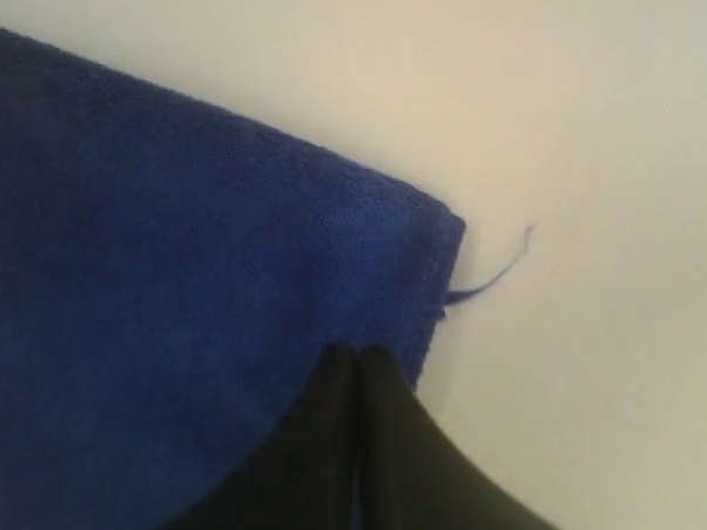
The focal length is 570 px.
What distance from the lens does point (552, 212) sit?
0.538 ft

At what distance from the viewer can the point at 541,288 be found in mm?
164

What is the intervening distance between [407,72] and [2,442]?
0.141 m

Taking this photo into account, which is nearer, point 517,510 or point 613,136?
point 517,510

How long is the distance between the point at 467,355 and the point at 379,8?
0.100 m

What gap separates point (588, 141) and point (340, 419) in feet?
0.392

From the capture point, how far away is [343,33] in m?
0.157

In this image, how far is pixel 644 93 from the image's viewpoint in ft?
0.547

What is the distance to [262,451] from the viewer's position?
7.9cm

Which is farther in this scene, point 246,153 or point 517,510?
point 246,153

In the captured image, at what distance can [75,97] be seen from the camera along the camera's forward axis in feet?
0.490

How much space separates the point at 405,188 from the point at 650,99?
0.258 feet

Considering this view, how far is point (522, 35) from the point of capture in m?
0.163

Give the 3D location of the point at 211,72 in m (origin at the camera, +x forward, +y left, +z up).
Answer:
(0.153, 0.038, 0.052)

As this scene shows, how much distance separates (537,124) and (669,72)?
0.043 m

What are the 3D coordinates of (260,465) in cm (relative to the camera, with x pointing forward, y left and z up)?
(7.5, 1.2, -2.6)

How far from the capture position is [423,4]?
0.160 metres

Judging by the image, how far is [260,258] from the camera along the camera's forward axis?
0.151 meters

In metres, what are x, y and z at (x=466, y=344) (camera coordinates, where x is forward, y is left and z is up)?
(0.162, -0.032, -0.022)

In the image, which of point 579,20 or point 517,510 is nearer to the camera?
point 517,510
